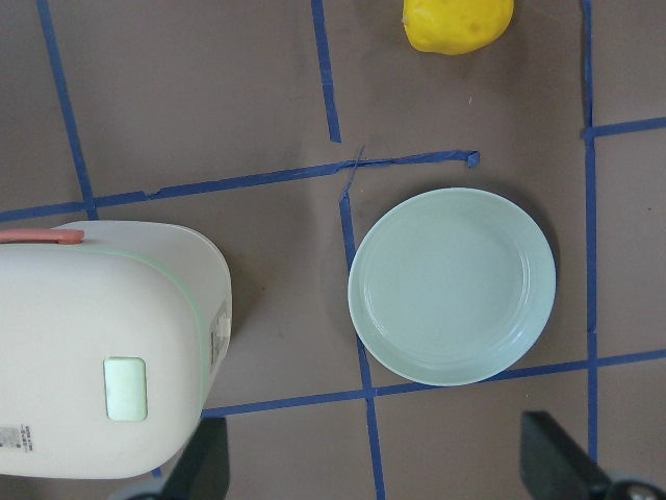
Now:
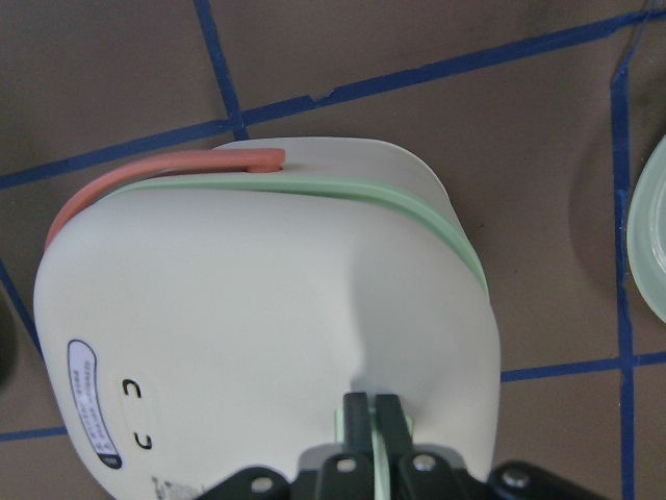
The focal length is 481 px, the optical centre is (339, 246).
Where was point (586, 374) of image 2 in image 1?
[341, 401]
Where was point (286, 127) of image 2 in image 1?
[126, 211]
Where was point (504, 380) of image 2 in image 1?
[284, 406]
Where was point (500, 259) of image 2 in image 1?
[276, 314]
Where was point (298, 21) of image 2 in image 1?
[136, 143]
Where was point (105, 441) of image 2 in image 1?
out of view
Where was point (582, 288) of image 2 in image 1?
[333, 336]
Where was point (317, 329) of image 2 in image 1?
[80, 336]
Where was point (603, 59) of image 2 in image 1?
[333, 187]
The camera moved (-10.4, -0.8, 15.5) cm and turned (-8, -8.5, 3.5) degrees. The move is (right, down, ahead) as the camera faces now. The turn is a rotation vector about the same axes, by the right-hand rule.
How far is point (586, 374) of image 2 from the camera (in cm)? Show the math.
Same point in image 1: (341, 401)
Lens distortion: small
Without the rotation = (341, 401) rotated by (8, 8.5, -3.5) degrees = (419, 328)
Disparity in x = 419 - 586 = -167 px
Pixels from centre = 419 - 339 = 80 px
Depth = (focal length · move right - pixels from centre · move ahead) / disparity = (481 · (-10.4) - 80 · 15.5) / (-167) = (-5002.4 - 1240) / (-167) = -6242.4 / (-167) = 37.4 cm
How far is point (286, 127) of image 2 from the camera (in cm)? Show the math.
Same point in image 1: (126, 211)
Lens distortion: small
Without the rotation = (126, 211) rotated by (8, 8.5, -3.5) degrees = (200, 157)
Disparity in x = 200 - 286 = -86 px
Pixels from centre = 200 - 339 = -139 px
Depth = (focal length · move right - pixels from centre · move ahead) / disparity = (481 · (-10.4) - (-139) · 15.5) / (-86) = (-5002.4 - (-2154.5)) / (-86) = -2847.9 / (-86) = 33.1 cm
